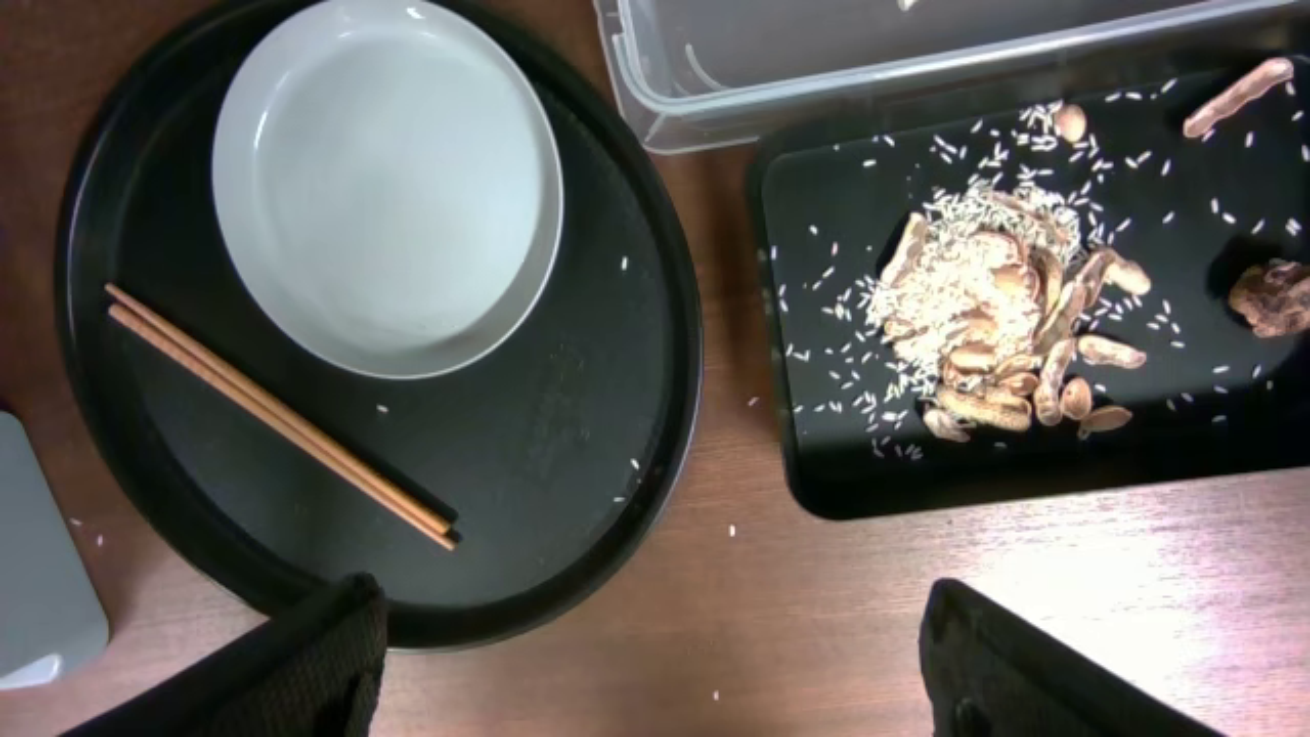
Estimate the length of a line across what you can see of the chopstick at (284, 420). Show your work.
Real size: about 23.3 cm
Edges: (117, 303), (444, 532)
Size in pixels = sqrt((444 - 117)^2 + (532 - 303)^2) = 399 px
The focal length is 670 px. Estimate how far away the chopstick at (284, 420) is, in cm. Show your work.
Depth = focal length * real size / size in pixels = 670 * 23.3 / 399 = 39.1 cm
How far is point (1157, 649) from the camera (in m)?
0.359
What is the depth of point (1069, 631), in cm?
36.3
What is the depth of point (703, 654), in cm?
39.2
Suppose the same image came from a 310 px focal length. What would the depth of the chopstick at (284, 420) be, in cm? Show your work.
Depth = focal length * real size / size in pixels = 310 * 23.3 / 399 = 18.1 cm
